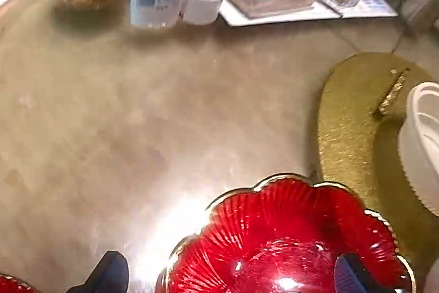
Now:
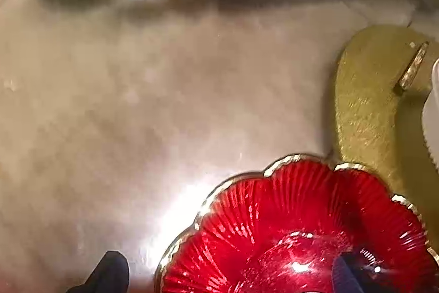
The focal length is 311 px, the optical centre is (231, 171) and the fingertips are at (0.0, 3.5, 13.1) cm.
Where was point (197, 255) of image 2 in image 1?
[197, 259]
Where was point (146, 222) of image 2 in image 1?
[150, 230]
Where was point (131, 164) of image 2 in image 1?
[137, 179]
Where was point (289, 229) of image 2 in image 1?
[274, 238]
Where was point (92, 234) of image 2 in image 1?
[101, 241]
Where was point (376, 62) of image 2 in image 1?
[358, 89]
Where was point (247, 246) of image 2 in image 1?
[238, 252]
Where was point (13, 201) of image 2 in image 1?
[28, 210]
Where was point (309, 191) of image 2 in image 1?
[293, 206]
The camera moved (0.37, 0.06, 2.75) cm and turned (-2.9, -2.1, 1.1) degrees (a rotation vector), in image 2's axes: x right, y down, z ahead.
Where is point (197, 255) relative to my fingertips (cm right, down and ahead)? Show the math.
In image 1: (197, 259)
Lens distortion: small
Without the rotation = (197, 259) rotated by (2.9, 2.1, -1.1) degrees = (210, 242)
Parallax in x = 210 - 197 = 13 px
Pixels from centre = 210 - 231 = -21 px
Depth = (focal length * move right - pixels from centre * move ahead) / parallax = (311 * 0.37 - (-21) * 2.75) / 13 = (115.07 - (-57.75)) / 13 = 172.82 / 13 = 13.3 cm
Right of the camera = (x - centre x) * depth / focal length = (197 - 231) * 13.3 / 311 = -1.5 cm
Down from the camera = (y - centre y) * depth / focal length = (255 - 171) * 13.3 / 311 = 3.6 cm
From the fingertips = (right, down, depth) - fingertips = (-1.5, 3.6, 13.3) - (0.0, 3.5, 13.1) = (-1.5, 0.1, 0.2) cm
Is that point where the fingertips would close? yes
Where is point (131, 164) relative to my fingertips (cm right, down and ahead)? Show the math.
In image 1: (137, 179)
Lens distortion: small
Without the rotation = (137, 179) rotated by (2.9, 2.1, -1.1) degrees = (149, 165)
Parallax in x = 149 - 131 = 18 px
Pixels from centre = 149 - 231 = -82 px
Depth = (focal length * move right - pixels from centre * move ahead) / parallax = (311 * 0.37 - (-82) * 2.75) / 18 = (115.07 - (-225.5)) / 18 = 340.57 / 18 = 18.9 cm
Right of the camera: about -6.3 cm
Down from the camera: about -0.5 cm
From the fingertips = (right, down, depth) - fingertips = (-6.3, -0.5, 18.9) - (0.0, 3.5, 13.1) = (-6.3, -4.0, 5.8) cm
Is that point where the fingertips would close? no
